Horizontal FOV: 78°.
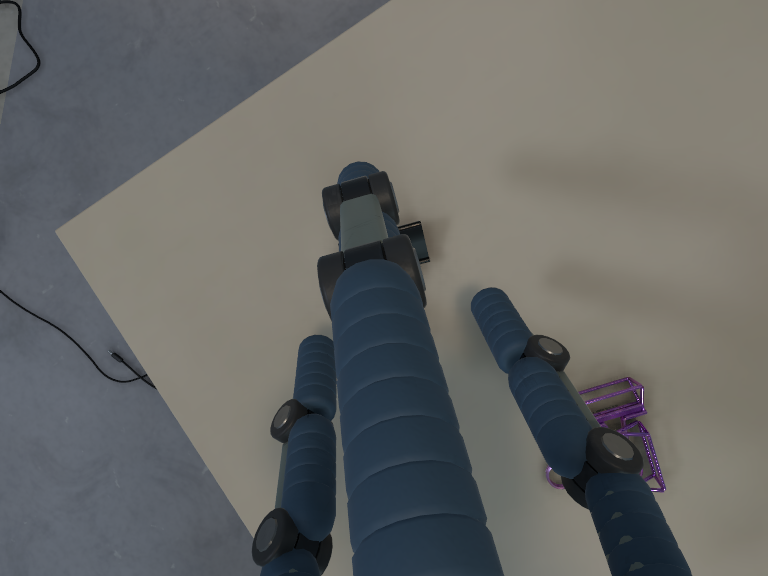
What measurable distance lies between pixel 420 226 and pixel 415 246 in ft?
0.036

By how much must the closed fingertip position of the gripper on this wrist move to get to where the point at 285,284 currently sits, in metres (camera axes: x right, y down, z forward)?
(-0.055, -0.006, 0.070)

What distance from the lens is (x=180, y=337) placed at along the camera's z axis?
0.249 meters

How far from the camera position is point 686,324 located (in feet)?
0.779

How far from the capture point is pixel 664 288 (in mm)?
238

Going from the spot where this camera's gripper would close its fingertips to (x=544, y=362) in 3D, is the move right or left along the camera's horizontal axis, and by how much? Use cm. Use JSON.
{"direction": "right", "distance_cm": 4.8}

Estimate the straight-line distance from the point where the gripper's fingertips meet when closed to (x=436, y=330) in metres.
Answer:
0.073

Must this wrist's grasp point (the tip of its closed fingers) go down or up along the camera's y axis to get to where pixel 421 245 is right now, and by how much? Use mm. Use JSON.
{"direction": "up", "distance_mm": 25}

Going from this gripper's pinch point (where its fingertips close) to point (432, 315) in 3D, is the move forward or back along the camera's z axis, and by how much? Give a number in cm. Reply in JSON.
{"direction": "forward", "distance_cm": 6.7}

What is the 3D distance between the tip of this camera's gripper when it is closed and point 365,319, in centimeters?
10.6

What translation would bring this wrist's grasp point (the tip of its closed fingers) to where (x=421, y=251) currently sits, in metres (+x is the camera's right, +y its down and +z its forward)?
(0.015, -0.023, 0.057)

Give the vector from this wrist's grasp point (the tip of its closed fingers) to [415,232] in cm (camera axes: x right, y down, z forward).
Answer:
(1.2, -3.1, 5.0)

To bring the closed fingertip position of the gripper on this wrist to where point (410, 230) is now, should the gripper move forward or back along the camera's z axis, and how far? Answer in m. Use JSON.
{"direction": "forward", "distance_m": 0.050}

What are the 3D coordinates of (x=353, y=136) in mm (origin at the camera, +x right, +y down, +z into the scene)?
(-16, -78, 243)

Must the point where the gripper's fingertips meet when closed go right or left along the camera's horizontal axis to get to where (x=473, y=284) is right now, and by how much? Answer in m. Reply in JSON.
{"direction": "right", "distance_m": 0.042}

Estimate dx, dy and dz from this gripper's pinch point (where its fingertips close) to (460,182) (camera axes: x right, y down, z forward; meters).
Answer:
(0.036, -0.058, 0.065)

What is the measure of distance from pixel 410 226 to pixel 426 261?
20 mm

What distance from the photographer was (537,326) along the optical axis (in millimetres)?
241

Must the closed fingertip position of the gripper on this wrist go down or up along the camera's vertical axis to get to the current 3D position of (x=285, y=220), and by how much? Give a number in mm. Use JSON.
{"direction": "up", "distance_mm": 40}
